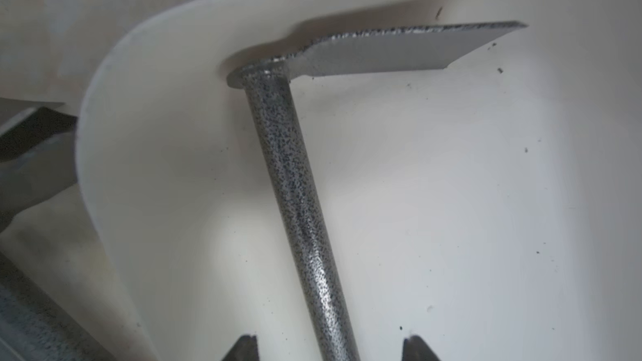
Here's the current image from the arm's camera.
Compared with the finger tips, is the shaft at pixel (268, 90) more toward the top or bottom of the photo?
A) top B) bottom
A
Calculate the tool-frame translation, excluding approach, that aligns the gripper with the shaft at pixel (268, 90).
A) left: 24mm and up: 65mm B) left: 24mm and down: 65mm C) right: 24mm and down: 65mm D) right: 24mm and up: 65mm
A
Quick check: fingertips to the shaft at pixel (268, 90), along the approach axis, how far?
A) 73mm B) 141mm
A
